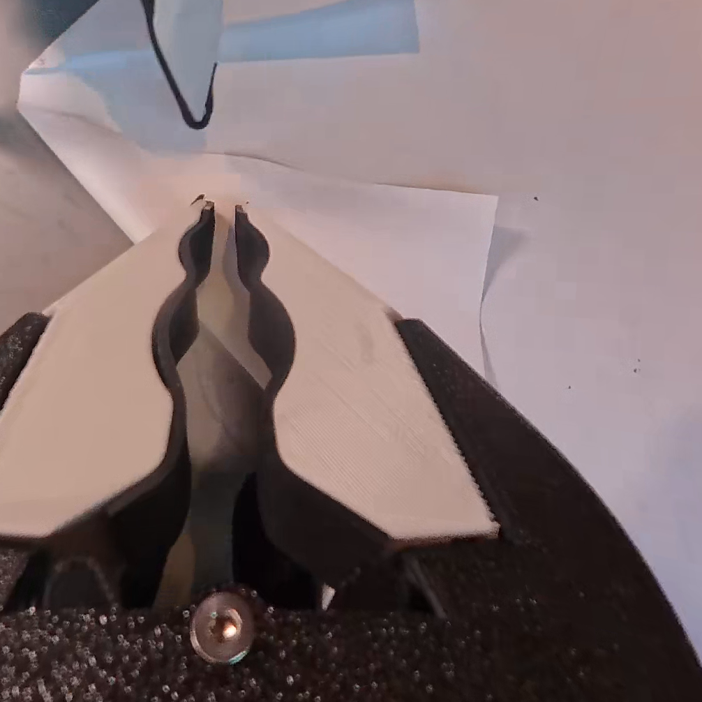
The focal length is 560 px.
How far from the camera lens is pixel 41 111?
14.0 centimetres

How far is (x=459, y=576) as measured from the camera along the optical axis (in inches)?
2.69

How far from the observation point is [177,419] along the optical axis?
0.076 meters

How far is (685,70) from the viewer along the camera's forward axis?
18.7 cm

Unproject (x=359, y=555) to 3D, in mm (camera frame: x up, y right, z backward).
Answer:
(-23, 0, -72)

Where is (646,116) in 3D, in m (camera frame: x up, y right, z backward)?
(0.071, 0.084, -0.182)

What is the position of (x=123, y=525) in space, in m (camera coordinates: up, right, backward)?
(-0.020, -0.028, -0.066)

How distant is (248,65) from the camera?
0.511 feet

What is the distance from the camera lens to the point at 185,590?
13.7 cm

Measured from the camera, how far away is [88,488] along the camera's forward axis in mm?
66

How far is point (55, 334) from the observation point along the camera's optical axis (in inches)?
3.33

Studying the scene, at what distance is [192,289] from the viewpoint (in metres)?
0.099
